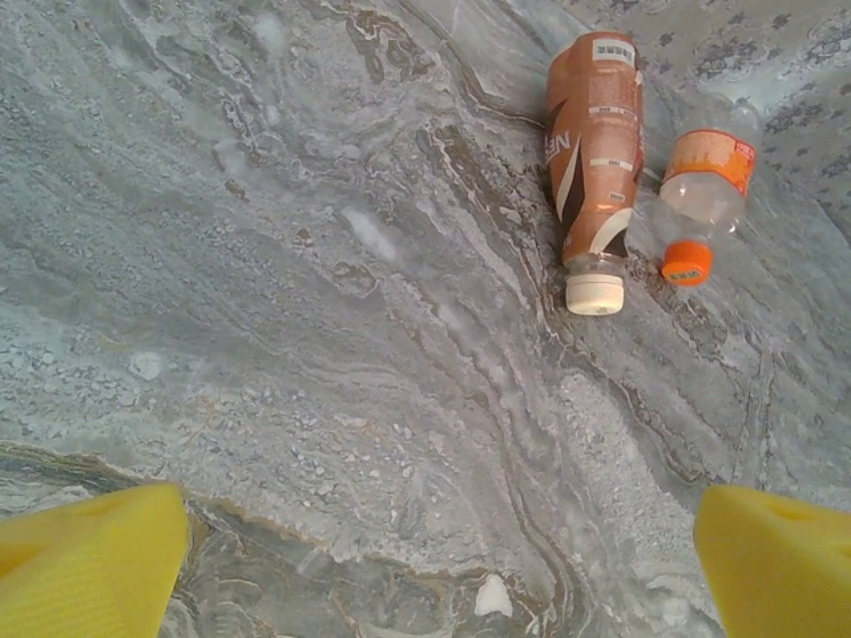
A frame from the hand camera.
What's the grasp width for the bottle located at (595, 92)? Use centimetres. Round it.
5cm.

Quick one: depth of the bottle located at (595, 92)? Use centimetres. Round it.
30cm.

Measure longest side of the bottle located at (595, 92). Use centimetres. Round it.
17cm.

